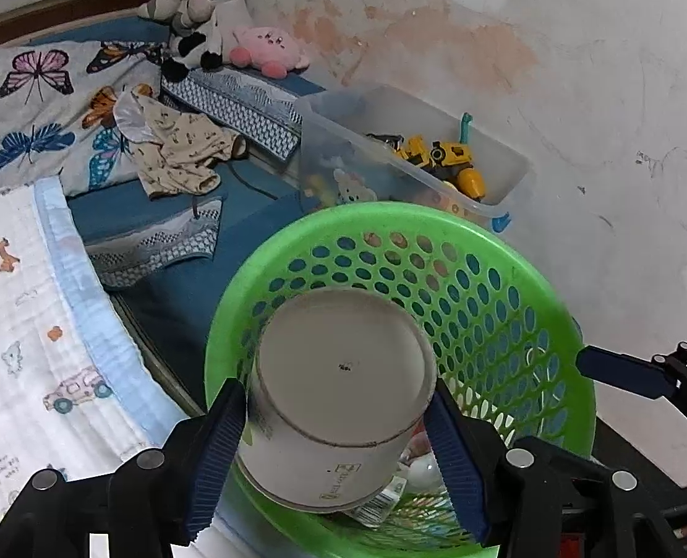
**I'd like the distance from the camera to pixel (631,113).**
53.6 cm

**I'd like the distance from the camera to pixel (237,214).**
78.8 cm

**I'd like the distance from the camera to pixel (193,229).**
70.7 cm

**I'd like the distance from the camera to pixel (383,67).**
83.0 cm

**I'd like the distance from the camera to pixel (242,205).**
81.2 cm

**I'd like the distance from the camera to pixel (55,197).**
29.9 cm

